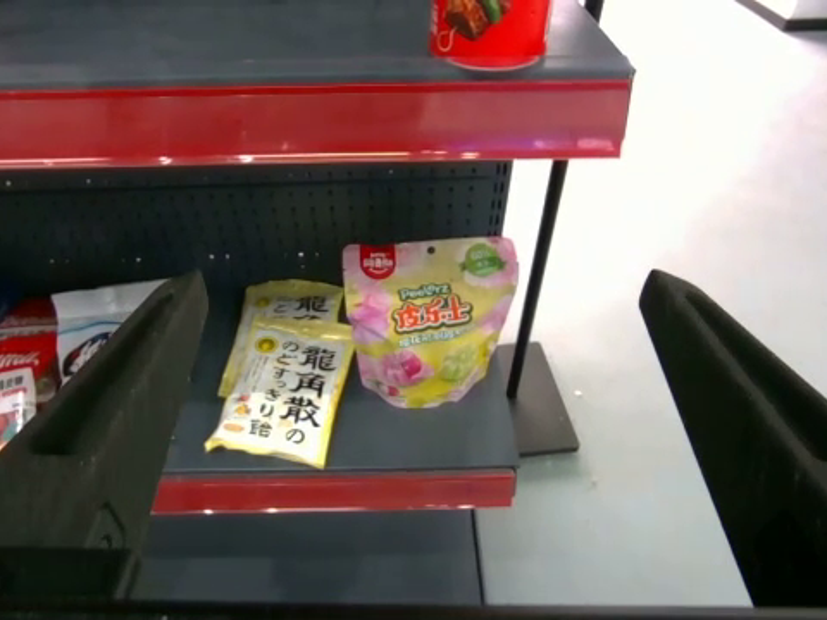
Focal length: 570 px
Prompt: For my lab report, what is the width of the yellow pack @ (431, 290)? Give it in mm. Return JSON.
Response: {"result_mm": 158}

